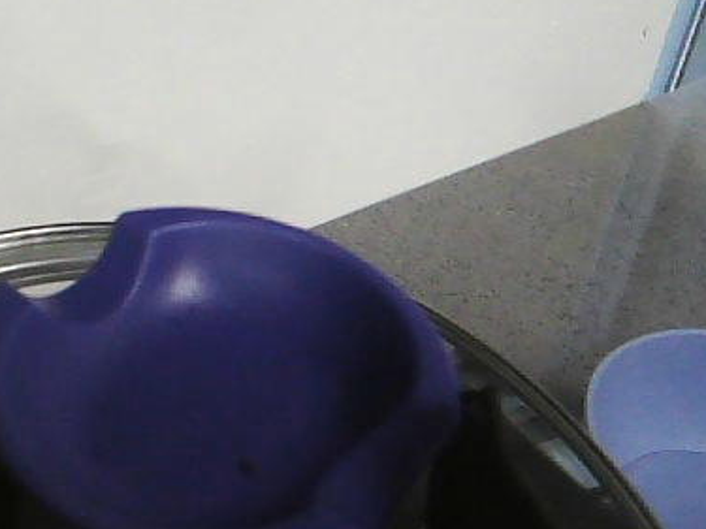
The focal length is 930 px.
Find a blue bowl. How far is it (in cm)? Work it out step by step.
Position in the image: (228, 400)
Endpoints: (57, 295), (399, 500)
Size in the image = sqrt((399 - 57)^2 + (500 - 295)^2) = 399 px
Actual size: about 5.2 cm
Distance from the camera = focal length * actual size / size in the image = 930 * 5.2 / 399 = 12.1 cm
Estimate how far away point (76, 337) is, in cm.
12.0
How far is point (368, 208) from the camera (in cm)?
59.9
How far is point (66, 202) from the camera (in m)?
0.45
